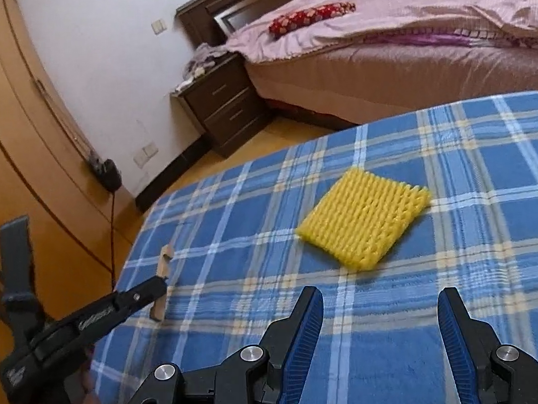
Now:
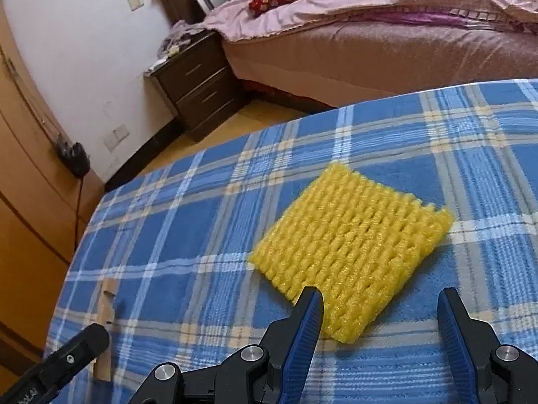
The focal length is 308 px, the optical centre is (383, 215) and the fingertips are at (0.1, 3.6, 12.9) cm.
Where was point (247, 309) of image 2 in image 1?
[295, 263]
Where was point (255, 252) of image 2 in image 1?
[301, 226]
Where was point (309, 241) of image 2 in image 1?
[338, 214]
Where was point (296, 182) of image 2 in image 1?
[328, 180]
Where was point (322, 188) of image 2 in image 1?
[345, 183]
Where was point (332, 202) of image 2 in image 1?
[352, 191]
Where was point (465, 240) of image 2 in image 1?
[439, 210]
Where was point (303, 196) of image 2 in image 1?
[332, 188]
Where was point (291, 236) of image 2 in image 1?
[326, 213]
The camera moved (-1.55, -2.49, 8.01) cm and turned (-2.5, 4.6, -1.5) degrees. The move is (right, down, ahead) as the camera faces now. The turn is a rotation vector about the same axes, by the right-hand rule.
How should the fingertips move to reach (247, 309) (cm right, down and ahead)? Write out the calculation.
Match in image 1: (295, 263)
Lens distortion: too large to triangulate
Depth ≈ 14.4 cm
Right of the camera ≈ -7.1 cm
Down from the camera ≈ 4.9 cm
From the fingertips = (right, down, depth) - fingertips = (-7.1, 4.9, 14.4) - (0.1, 3.6, 12.9) = (-7.2, 1.3, 1.5) cm
Between the fingers? no
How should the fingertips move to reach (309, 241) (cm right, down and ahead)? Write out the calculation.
Match in image 1: (338, 214)
Lens distortion: small
With the camera's turn undone = (338, 214) rotated by (2.5, -4.6, 1.5) degrees = (313, 199)
Shift in y = 199 - 241 = -42 px
Pixels from centre = 199 - 215 = -16 px
Depth = (focal length × move down - pixels from centre × move ahead) / shift = (308 × (-2.49) - (-16) × 8.01) / (-42) = (-766.92 - (-128.16)) / (-42) = -638.76 / (-42) = 15.2 cm
Right of the camera = (x - centre x) × depth / focal length = (309 - 383) × 15.2 / 308 = -3.7 cm
Down from the camera = (y - centre y) × depth / focal length = (241 - 215) × 15.2 / 308 = 1.3 cm
From the fingertips = (right, down, depth) - fingertips = (-3.7, 1.3, 15.2) - (0.1, 3.6, 12.9) = (-3.8, -2.3, 2.3) cm
Between the fingers? no
